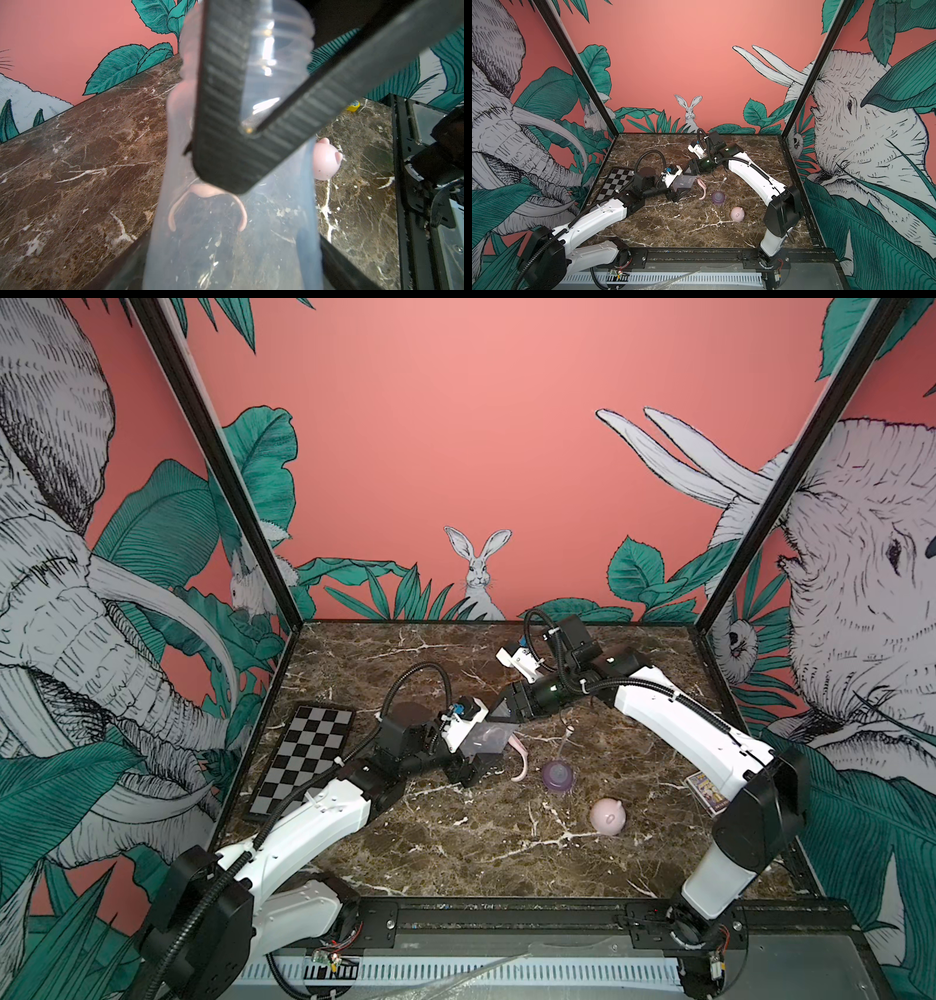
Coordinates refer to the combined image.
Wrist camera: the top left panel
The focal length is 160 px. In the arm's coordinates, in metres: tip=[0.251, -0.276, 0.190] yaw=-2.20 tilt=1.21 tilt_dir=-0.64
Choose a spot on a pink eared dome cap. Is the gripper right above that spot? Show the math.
Pink eared dome cap: pixel (327, 160)
Going straight down, the gripper lands at: (222, 271)
Gap right in the picture ≈ 0.191 m
Gap up in the picture ≈ 0.151 m
Picture right, in the arm's axes = (cos(yaw), sin(yaw)) = (cos(-2.20), sin(-2.20)) = (-0.589, -0.808)
Picture up, in the arm's axes = (-sin(yaw), cos(yaw)) = (0.808, -0.589)
Move = gap right * picture right + gap up * picture up = 0.191 * (-0.589, -0.808) + 0.151 * (0.808, -0.589) = (0.010, -0.243) m
Goal = tip + move = (0.251, -0.276) + (0.010, -0.243) = (0.261, -0.519) m
Length of the move = sqrt(0.010^2 + (-0.243)^2) = 0.243 m
Lined up (within 0.02 m)? 0.243 >= 0.02, so no
